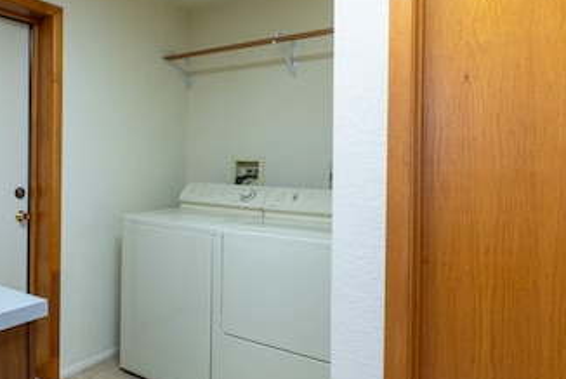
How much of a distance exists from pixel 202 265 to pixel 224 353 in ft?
1.42

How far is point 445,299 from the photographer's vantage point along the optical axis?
1276 millimetres

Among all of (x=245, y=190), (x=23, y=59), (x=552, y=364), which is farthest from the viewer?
(x=245, y=190)

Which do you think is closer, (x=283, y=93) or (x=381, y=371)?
(x=381, y=371)

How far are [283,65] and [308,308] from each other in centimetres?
152

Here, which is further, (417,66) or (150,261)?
(150,261)

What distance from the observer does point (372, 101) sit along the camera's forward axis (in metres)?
1.26

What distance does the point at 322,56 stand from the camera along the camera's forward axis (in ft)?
8.89

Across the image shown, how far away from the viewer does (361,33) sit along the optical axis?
126cm

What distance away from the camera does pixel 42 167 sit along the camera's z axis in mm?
2178

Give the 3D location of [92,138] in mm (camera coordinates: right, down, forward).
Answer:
(-1100, -295, 2394)

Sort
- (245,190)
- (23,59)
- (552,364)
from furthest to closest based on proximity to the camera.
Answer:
(245,190), (23,59), (552,364)

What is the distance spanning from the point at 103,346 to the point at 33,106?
4.85ft

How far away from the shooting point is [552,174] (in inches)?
46.3

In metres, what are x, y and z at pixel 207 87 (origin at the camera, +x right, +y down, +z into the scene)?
(-0.55, -0.72, 3.08)

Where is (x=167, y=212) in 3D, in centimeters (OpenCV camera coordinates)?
(-73, 14, 268)

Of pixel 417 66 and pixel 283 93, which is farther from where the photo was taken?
pixel 283 93

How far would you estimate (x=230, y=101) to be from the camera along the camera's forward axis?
9.86ft

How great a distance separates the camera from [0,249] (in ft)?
6.81

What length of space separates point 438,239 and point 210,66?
2213 millimetres

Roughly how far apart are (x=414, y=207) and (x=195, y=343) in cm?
150

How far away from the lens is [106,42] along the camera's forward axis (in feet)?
8.05

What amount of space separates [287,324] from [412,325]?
89cm
